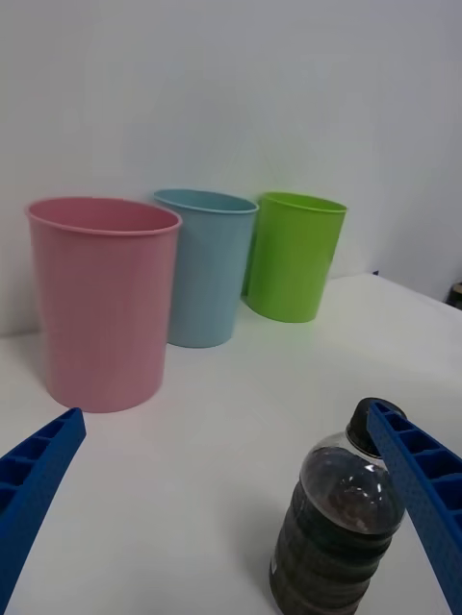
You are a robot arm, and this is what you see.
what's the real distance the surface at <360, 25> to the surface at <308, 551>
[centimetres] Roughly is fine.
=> 84 centimetres.
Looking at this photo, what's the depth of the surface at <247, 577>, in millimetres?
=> 301 millimetres.
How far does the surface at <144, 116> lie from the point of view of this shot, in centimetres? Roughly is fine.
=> 55 centimetres.
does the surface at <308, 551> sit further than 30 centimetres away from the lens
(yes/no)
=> No.
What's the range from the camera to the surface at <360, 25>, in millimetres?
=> 696 millimetres.
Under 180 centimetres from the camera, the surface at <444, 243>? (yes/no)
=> Yes.
